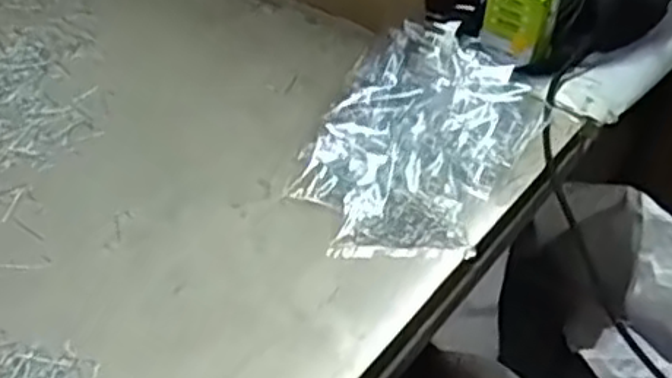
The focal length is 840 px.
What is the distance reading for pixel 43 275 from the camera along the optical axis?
1.778 ft

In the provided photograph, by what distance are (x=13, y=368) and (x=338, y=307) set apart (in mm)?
185

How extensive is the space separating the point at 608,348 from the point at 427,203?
23.7 cm

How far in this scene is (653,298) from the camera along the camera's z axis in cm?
73.6

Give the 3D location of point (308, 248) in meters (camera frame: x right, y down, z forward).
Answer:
(-0.017, 0.039, 0.559)

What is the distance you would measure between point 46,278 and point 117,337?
0.230 feet

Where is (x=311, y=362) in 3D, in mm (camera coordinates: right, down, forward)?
(-13, 102, 501)

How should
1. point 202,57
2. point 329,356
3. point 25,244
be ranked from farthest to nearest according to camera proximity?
point 202,57, point 25,244, point 329,356

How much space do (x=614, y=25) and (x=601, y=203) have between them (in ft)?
0.558

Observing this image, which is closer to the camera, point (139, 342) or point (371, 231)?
point (139, 342)

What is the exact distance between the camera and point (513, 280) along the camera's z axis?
1047 mm

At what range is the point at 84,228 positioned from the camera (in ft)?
1.894

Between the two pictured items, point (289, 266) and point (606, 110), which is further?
point (606, 110)

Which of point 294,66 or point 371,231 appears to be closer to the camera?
point 371,231

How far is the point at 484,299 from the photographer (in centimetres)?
75.2

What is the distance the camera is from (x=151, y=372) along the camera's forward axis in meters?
0.487

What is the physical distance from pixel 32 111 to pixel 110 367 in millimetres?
263

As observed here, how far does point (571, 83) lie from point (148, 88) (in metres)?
0.354

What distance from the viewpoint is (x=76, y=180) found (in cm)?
60.8

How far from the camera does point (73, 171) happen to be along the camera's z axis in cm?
61.5

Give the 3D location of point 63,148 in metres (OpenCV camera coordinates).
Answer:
(-0.198, -0.031, 0.637)

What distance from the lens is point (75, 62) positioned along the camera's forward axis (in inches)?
28.55

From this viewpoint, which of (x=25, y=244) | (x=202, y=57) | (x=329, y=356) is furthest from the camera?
(x=202, y=57)
